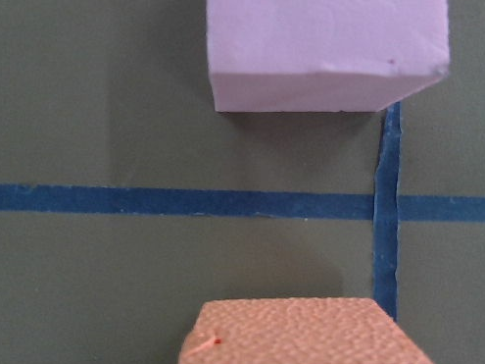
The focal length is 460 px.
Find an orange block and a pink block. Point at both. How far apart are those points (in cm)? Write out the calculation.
Orange block: at (305, 352), depth: about 11.1 cm
Pink block: at (325, 21), depth: about 11.6 cm
Difference across the image: about 8.3 cm
Depth difference = 11.6 - 11.1 = 0.5 cm
Total distance = sqrt(difference across the image^2 + depth difference^2) = sqrt(8.3^2 + 0.5^2) = 8.3 cm
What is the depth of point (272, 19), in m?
0.115
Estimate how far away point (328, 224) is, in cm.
17.5
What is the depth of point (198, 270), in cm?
17.1
